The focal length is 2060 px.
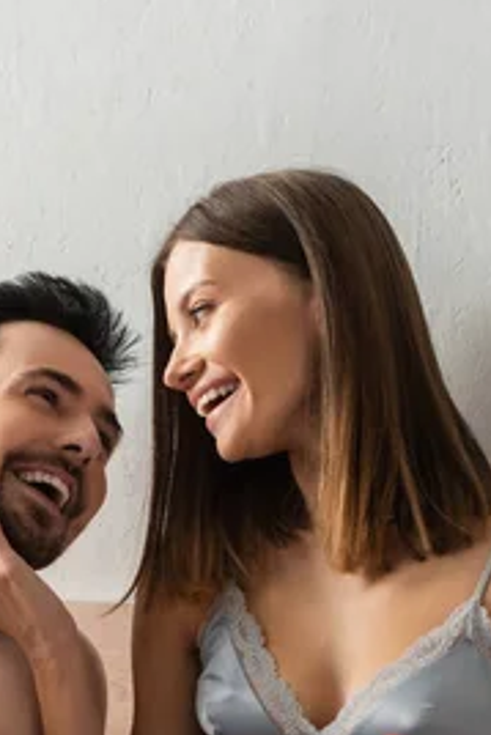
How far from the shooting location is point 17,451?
2.06 meters

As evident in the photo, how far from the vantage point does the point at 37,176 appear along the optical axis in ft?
8.25

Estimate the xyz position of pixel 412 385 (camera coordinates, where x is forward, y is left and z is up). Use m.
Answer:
(2.01, -0.16, -0.02)

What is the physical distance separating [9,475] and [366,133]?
1.91ft

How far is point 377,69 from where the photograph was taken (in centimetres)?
233

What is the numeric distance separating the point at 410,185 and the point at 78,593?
2.00 feet

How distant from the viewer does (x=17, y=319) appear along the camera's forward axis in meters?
2.19

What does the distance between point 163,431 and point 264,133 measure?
44cm

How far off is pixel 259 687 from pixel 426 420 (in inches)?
12.1

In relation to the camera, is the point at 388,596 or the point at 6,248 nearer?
the point at 388,596

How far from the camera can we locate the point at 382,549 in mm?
1930

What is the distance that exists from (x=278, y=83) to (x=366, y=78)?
11 cm

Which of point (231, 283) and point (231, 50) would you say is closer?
point (231, 283)

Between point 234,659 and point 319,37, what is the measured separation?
2.57ft

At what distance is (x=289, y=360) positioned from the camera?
6.53 feet

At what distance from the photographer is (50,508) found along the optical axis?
208 cm

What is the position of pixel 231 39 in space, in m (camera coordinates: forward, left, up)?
(2.42, 0.02, 0.38)

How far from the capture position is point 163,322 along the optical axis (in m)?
2.12

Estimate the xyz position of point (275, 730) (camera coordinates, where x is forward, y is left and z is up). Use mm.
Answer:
(1869, -28, -332)

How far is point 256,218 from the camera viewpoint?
2.04 m

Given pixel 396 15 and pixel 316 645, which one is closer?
pixel 316 645
